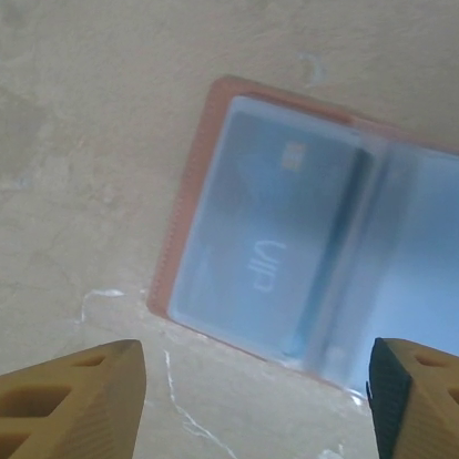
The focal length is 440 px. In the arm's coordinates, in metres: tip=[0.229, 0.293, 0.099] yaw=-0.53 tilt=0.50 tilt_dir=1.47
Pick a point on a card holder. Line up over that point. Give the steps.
Card holder: pixel (184, 205)
Where the gripper would land: (306, 286)
Offset right in the picture ~ -0.053 m
Offset up in the picture ~ 0.031 m
Picture right, in the arm's axes = (cos(yaw), sin(yaw)) = (cos(-0.53), sin(-0.53)) = (0.863, -0.506)
Picture up, in the arm's axes = (-sin(yaw), cos(yaw)) = (0.506, 0.863)
Move = offset right * picture right + offset up * picture up = -0.053 * (0.863, -0.506) + 0.031 * (0.506, 0.863) = (-0.030, 0.054) m
Target = tip + move = (0.229, 0.293) + (-0.030, 0.054) = (0.199, 0.347) m
Distance to move = sqrt((-0.030)**2 + 0.054**2) = 0.062 m
Already lined up (within 0.02 m)? 0.062 >= 0.02, so no
